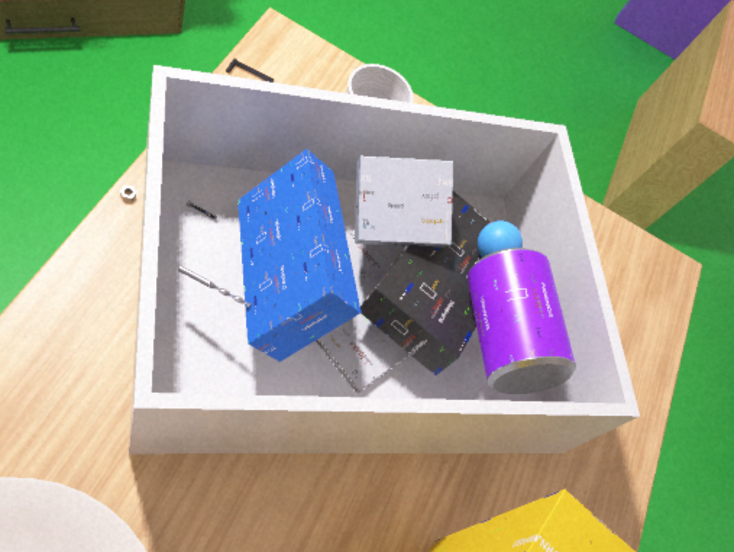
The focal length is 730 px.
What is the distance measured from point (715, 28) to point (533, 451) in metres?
1.59

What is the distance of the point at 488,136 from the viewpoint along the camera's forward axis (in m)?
0.73

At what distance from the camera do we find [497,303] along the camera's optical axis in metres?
0.62

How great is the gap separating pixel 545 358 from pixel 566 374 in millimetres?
40

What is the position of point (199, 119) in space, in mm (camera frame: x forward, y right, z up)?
(670, -153, 143)

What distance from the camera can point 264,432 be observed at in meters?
0.56

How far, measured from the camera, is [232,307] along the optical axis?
0.67m

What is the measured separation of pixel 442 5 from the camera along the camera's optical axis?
213.2 cm

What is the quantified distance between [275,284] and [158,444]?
15.5cm

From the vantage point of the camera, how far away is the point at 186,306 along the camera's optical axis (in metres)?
0.65

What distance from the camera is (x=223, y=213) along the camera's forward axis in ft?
2.33

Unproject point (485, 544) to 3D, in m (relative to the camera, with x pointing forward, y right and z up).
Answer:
(0.505, 0.082, -0.185)

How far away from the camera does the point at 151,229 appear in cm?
54.8

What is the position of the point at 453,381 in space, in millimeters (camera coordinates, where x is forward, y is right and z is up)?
(703, 83, -101)

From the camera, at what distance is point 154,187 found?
56.5 cm
